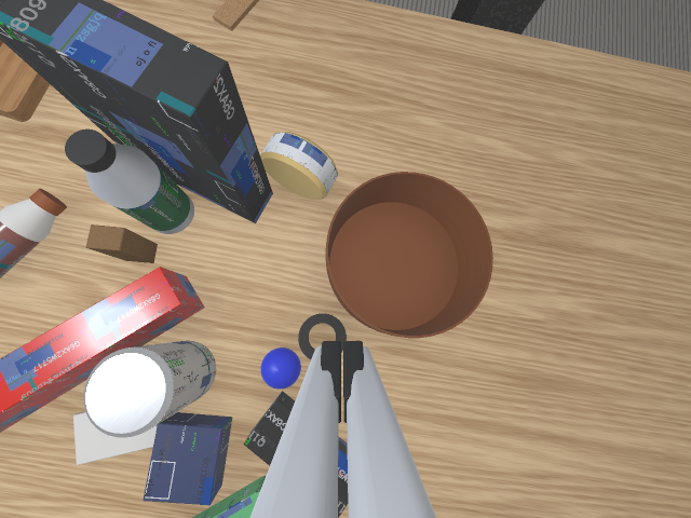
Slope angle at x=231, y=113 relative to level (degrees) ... 90
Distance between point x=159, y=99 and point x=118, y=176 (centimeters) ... 11.6
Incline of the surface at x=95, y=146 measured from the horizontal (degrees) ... 0
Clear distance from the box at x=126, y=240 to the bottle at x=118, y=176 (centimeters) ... 1.4
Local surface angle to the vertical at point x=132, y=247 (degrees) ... 0
